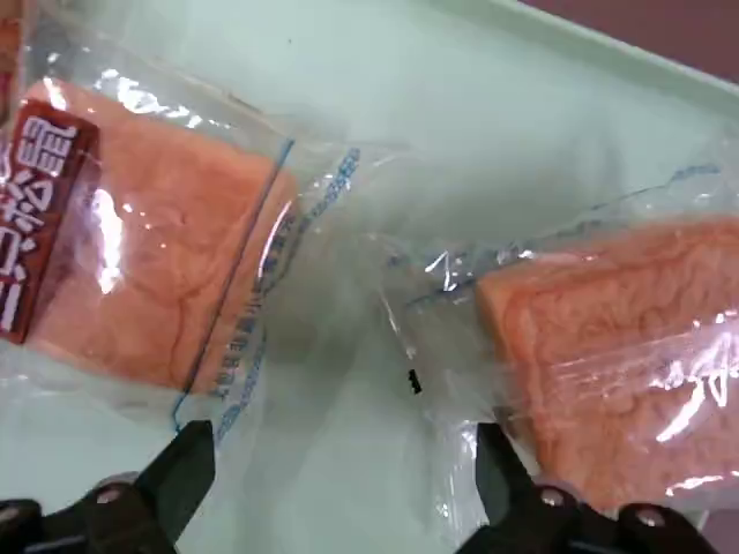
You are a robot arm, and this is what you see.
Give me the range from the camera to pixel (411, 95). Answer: 16.1 cm
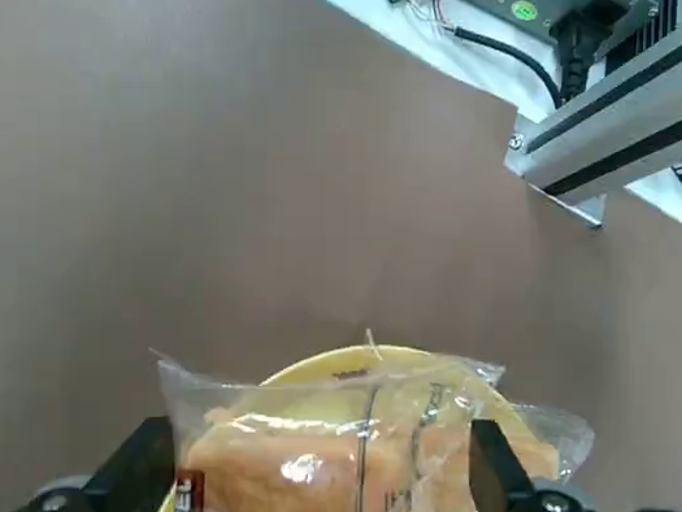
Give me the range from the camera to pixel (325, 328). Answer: 23.5 cm
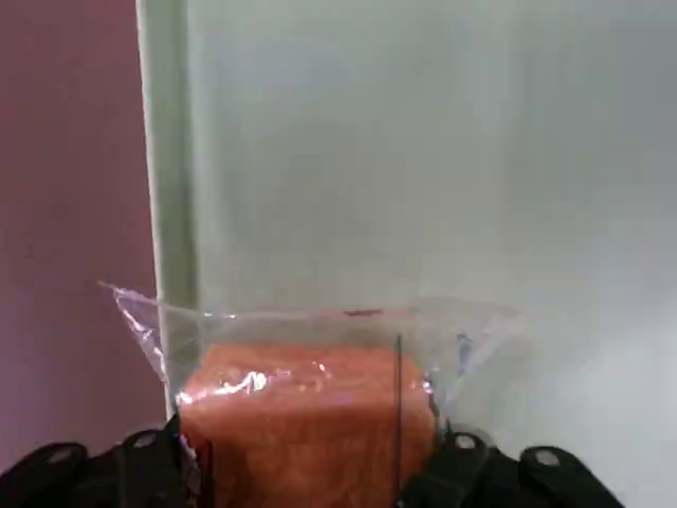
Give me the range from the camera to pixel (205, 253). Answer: 14.5 cm
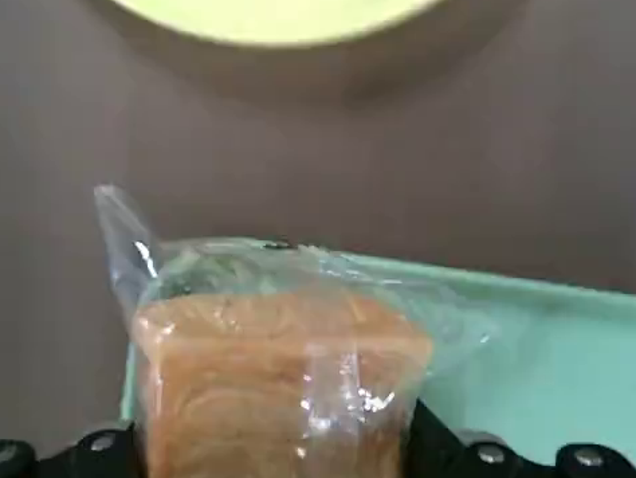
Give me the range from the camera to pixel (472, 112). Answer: 17.6 cm
